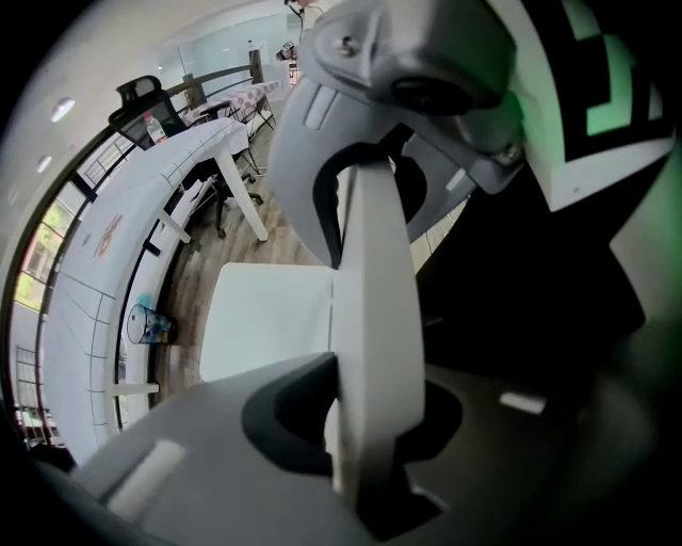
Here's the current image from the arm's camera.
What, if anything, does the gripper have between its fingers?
It is holding a long, flat white piece between its black-padded fingers.

What depth does the camera see the spot at (337, 230) at?
4.2 inches

What's the camera's distance to the spot at (454, 188)?
3.2 inches

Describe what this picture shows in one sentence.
A fisheye view of a bright room with a wood-look floor, a long white table and a black office chair, seen past a grey gripper closed around a white piece.

Range to the point at pixel (373, 278)?
1.8 inches

How far away from the viewer does the spot at (314, 219) sit?
3.8 inches

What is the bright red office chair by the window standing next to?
The office chair is black, beside a white table.

